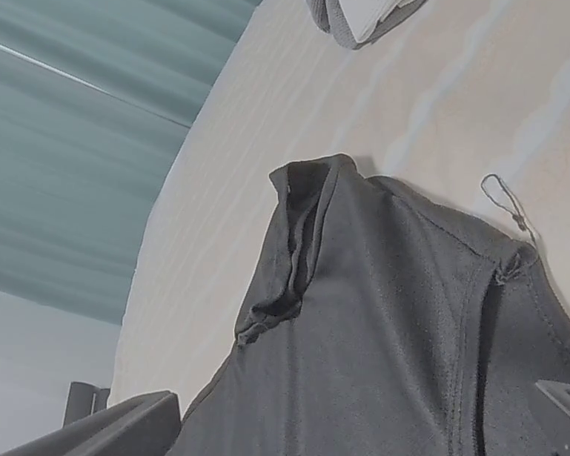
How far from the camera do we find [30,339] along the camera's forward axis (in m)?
2.143

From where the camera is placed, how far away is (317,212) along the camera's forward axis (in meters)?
0.252

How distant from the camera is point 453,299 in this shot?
149mm

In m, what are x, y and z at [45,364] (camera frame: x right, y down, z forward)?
(-1.472, 0.830, 2.129)

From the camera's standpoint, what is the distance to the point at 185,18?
1363mm

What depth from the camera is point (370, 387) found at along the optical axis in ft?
0.592

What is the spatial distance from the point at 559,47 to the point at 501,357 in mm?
139

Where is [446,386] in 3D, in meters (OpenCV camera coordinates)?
(0.063, 0.065, 0.141)

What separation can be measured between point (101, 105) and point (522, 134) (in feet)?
5.637

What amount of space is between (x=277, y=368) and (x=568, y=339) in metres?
0.202

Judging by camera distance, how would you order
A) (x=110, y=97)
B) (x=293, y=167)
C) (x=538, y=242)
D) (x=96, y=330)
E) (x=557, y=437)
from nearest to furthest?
1. (x=557, y=437)
2. (x=538, y=242)
3. (x=293, y=167)
4. (x=110, y=97)
5. (x=96, y=330)

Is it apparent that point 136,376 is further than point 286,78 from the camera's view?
Yes

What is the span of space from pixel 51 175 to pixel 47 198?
0.142m

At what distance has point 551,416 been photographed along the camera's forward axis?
0.073 m

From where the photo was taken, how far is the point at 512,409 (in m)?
0.115

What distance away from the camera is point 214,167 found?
2.394 feet

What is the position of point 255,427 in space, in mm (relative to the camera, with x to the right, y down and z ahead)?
(-25, 148, 271)

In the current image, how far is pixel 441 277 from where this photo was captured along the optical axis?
0.159 m

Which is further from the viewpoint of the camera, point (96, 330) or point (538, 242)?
point (96, 330)

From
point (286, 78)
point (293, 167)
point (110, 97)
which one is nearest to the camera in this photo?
point (293, 167)

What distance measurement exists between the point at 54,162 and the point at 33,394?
138.9cm

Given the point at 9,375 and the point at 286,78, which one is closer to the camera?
the point at 286,78

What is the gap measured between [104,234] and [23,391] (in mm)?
1104
